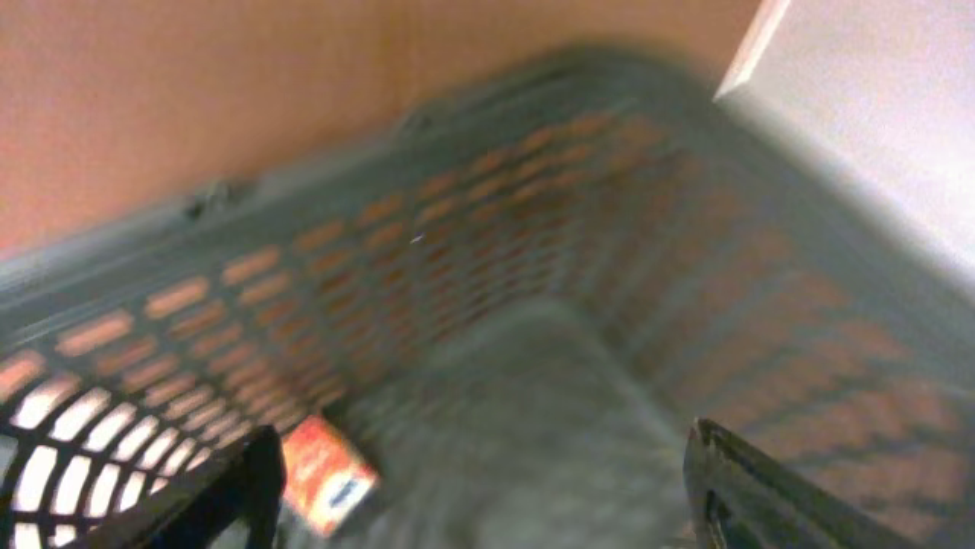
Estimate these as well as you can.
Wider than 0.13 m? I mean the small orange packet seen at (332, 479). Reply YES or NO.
NO

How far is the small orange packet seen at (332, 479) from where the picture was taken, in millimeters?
371 mm

